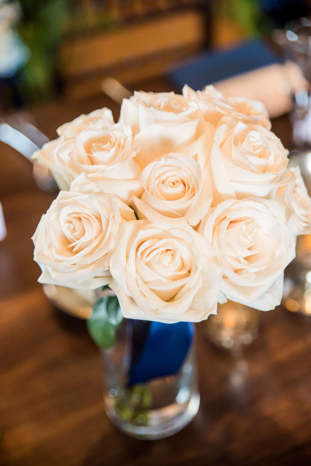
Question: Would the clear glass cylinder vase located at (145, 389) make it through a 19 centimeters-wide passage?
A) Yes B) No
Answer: A

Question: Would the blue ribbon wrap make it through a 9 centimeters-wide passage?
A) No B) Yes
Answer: B

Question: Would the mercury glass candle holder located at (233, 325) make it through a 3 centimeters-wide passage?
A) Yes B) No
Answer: B

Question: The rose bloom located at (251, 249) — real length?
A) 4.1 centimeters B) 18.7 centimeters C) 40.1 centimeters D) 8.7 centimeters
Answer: D

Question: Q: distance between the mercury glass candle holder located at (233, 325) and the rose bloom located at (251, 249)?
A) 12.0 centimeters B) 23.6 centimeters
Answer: B

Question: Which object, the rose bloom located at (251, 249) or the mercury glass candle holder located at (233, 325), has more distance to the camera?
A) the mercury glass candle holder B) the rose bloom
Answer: A

